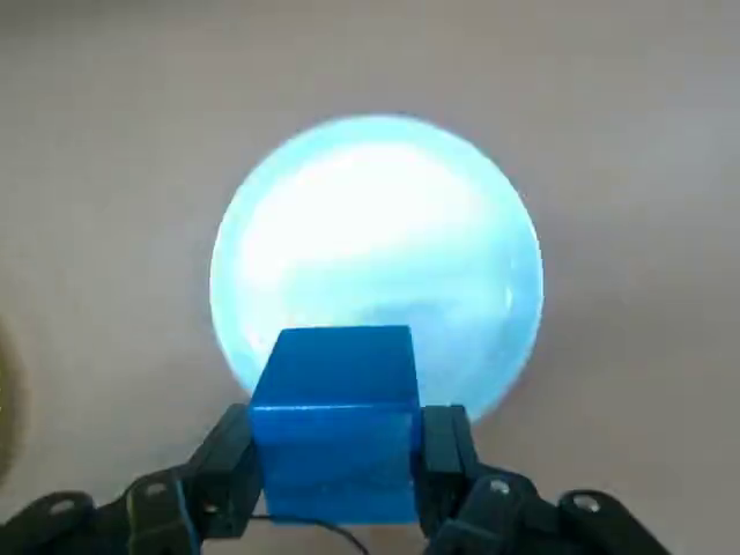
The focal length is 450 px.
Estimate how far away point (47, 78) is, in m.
0.255
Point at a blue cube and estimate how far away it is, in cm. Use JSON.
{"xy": [335, 413], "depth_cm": 12.0}
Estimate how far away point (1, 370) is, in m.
0.259
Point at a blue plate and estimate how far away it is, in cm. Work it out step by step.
Pixel: (376, 220)
Opposite edges: (217, 239), (542, 281)
Size in pixels = sqrt((542 - 217)^2 + (281 - 239)^2) = 328 px
Real size: about 18.7 cm
Depth = focal length * real size / size in pixels = 450 * 18.7 / 328 = 25.7 cm
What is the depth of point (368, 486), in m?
0.127
